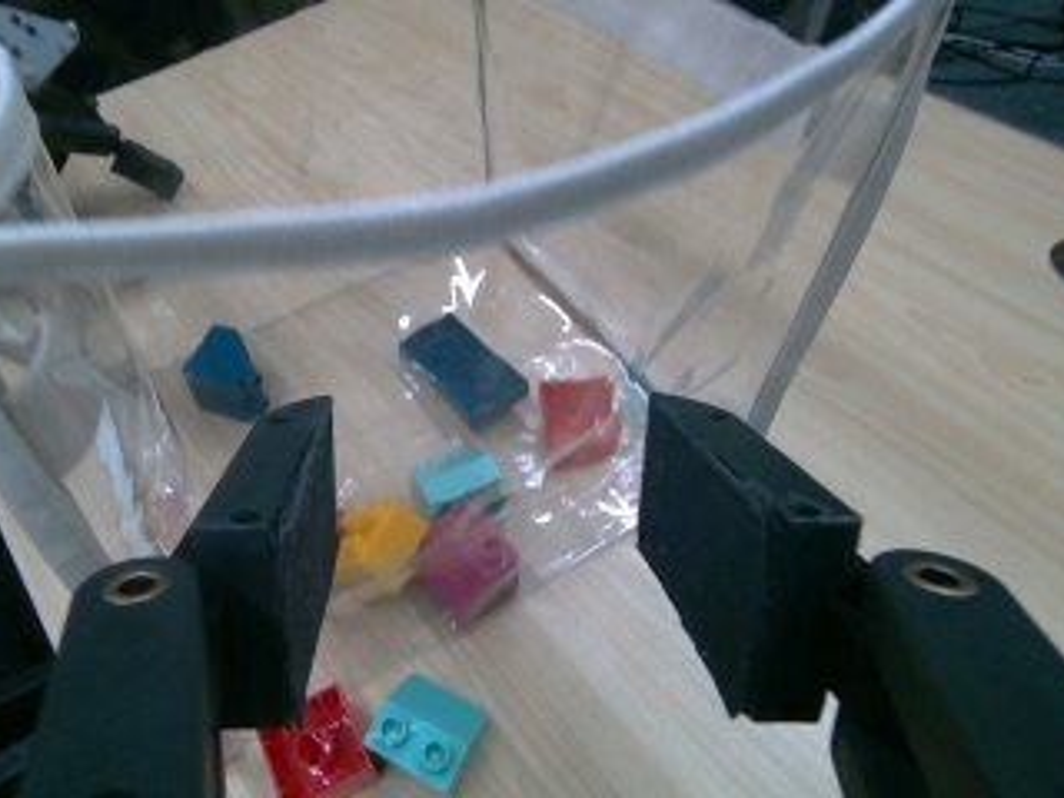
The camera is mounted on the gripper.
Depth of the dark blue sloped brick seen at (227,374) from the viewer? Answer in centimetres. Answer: 33.2 centimetres
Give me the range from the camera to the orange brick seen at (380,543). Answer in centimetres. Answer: 27.1 centimetres
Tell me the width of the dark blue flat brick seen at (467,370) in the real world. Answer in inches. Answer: 1.2 inches
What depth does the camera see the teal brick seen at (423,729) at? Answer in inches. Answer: 9.3 inches
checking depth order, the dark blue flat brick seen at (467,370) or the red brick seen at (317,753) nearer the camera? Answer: The red brick
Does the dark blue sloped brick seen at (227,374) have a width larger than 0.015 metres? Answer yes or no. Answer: Yes
